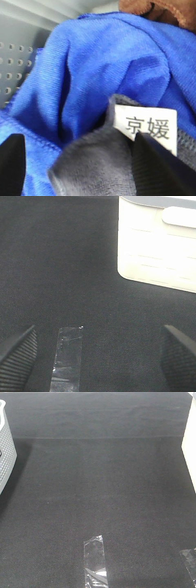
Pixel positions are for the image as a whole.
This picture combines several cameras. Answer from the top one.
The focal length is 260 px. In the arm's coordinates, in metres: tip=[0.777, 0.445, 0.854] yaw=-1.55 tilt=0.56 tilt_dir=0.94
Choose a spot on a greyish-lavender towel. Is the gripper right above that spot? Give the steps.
Greyish-lavender towel: pixel (92, 176)
Spot straight below the gripper: (88, 145)
Offset right in the picture ~ 0.000 m
Offset up in the picture ~ -0.018 m
Picture right, in the arm's axes = (cos(yaw), sin(yaw)) = (cos(-1.55), sin(-1.55)) = (0.021, -1.000)
Picture up, in the arm's axes = (-sin(yaw), cos(yaw)) = (1.000, 0.021)
Move = offset right * picture right + offset up * picture up = 0.000 * (0.021, -1.000) + (-0.018) * (1.000, 0.021) = (-0.018, 0.000) m
Goal = tip + move = (0.777, 0.445) + (-0.018, 0.000) = (0.759, 0.445) m
Length of the move = sqrt((-0.018)**2 + 0.000**2) = 0.018 m
Lined up (within 0.02 m)? 0.018 < 0.02, so yes
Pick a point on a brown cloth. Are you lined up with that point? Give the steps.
Brown cloth: pixel (195, 0)
Spot straight below the gripper: (88, 145)
Offset right in the picture ~ 0.045 m
Offset up in the picture ~ 0.085 m
Picture right, in the arm's axes = (cos(yaw), sin(yaw)) = (cos(-1.55), sin(-1.55)) = (0.021, -1.000)
Picture up, in the arm's axes = (-sin(yaw), cos(yaw)) = (1.000, 0.021)
Move = offset right * picture right + offset up * picture up = 0.045 * (0.021, -1.000) + 0.085 * (1.000, 0.021) = (0.086, -0.043) m
Goal = tip + move = (0.777, 0.445) + (0.086, -0.043) = (0.863, 0.402) m
Length of the move = sqrt(0.086**2 + (-0.043)**2) = 0.096 m
Lined up (within 0.02 m)? 0.096 >= 0.02, so no
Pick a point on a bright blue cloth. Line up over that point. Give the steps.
Bright blue cloth: pixel (122, 69)
Spot straight below the gripper: (88, 145)
Offset right in the picture ~ 0.007 m
Offset up in the picture ~ 0.040 m
Picture right, in the arm's axes = (cos(yaw), sin(yaw)) = (cos(-1.55), sin(-1.55)) = (0.021, -1.000)
Picture up, in the arm's axes = (-sin(yaw), cos(yaw)) = (1.000, 0.021)
Move = offset right * picture right + offset up * picture up = 0.007 * (0.021, -1.000) + 0.040 * (1.000, 0.021) = (0.040, -0.006) m
Goal = tip + move = (0.777, 0.445) + (0.040, -0.006) = (0.817, 0.439) m
Length of the move = sqrt(0.040**2 + (-0.006)**2) = 0.040 m
Lined up before moving (within 0.02 m)? 0.040 >= 0.02, so no
